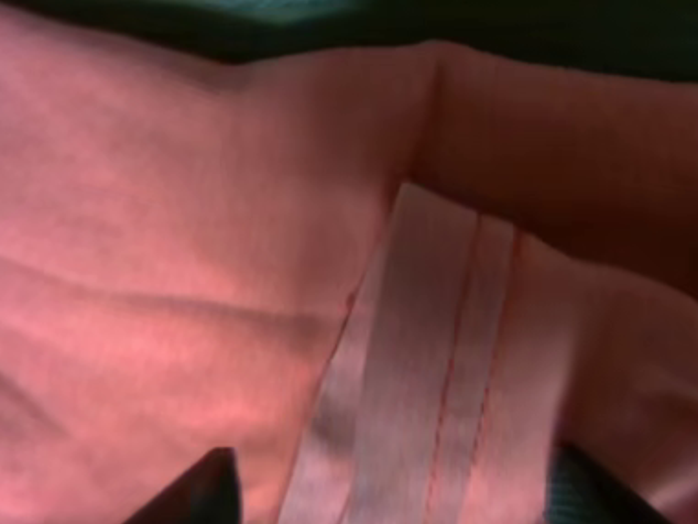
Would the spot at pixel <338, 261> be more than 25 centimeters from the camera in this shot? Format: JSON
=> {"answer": false}
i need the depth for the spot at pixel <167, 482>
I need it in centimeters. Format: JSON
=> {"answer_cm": 13.5}
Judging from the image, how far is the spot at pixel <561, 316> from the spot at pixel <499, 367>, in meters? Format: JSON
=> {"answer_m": 0.013}
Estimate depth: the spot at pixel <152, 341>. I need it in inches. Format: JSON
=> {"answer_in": 4.8}
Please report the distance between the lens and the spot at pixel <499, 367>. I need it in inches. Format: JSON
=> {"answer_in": 3.6}
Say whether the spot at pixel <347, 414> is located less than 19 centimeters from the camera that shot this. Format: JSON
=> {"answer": true}
